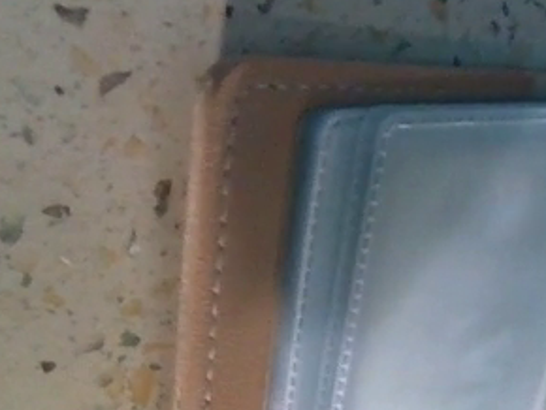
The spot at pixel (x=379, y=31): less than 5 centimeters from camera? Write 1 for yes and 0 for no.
0
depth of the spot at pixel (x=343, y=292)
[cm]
9.5 centimeters
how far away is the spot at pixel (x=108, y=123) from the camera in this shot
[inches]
3.1 inches
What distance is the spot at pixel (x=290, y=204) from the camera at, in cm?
9.0 centimeters
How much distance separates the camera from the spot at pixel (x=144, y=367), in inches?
3.6 inches
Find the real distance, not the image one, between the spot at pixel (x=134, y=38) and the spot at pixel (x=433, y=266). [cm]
5.1 centimeters
